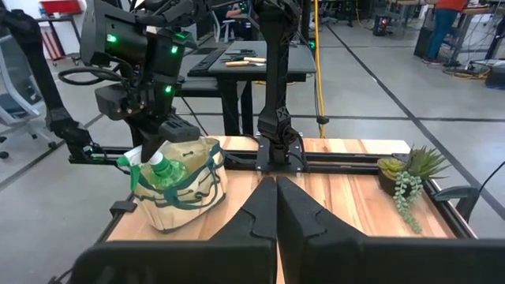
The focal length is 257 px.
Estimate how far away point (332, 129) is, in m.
2.693
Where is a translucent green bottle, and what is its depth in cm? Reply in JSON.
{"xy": [162, 170], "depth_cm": 48.3}
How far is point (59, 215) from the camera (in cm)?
175.4
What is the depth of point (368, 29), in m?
6.825
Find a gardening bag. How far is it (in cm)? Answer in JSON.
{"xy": [180, 198], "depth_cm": 48.4}
